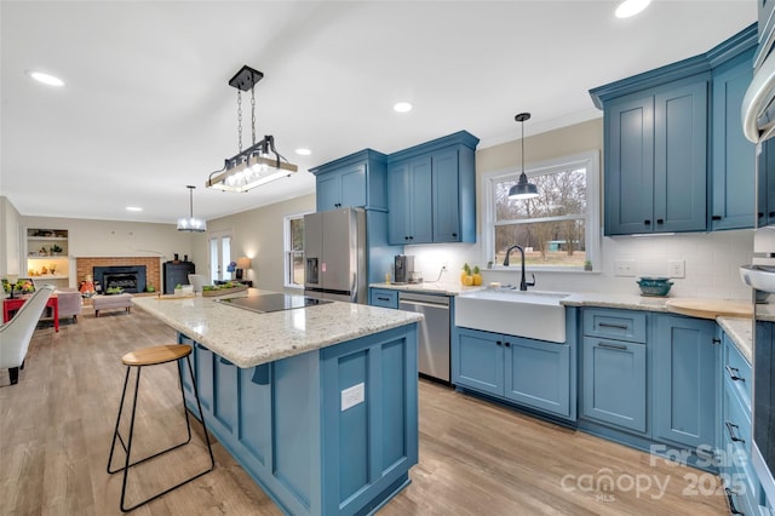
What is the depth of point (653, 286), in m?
2.303
